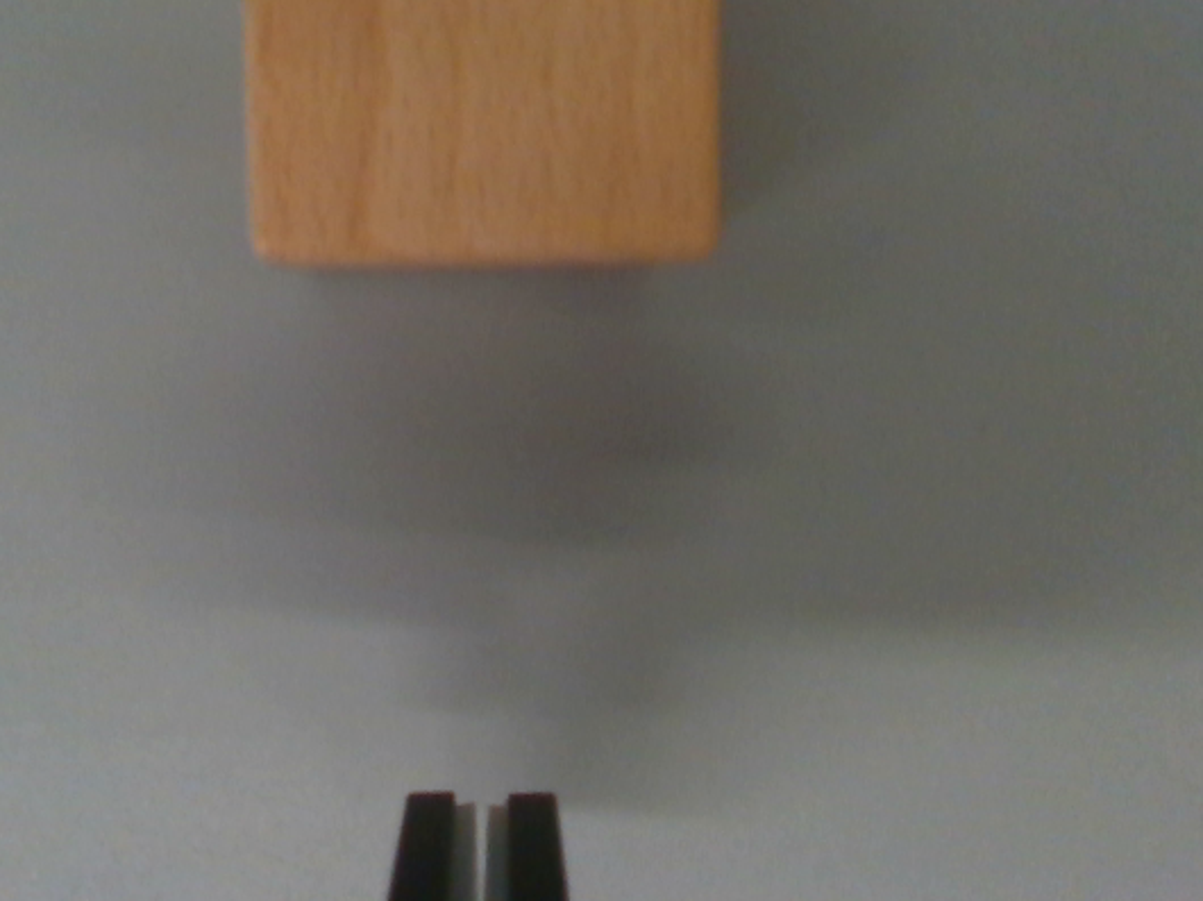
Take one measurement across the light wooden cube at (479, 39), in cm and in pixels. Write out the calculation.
Actual span ~ 4.3 cm
Opposite edges: (244, 39), (718, 39)
Apparent span = 718 - 244 = 474 px
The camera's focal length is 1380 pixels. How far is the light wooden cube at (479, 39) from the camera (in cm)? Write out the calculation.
Depth = focal length * actual span / apparent span = 1380 * 4.3 / 474 = 12.5 cm
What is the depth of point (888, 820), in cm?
17.6
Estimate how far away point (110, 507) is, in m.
0.171
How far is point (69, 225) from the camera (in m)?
0.169
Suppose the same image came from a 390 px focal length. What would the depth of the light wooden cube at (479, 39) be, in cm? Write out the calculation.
Depth = focal length * actual span / apparent span = 390 * 4.3 / 474 = 3.5 cm
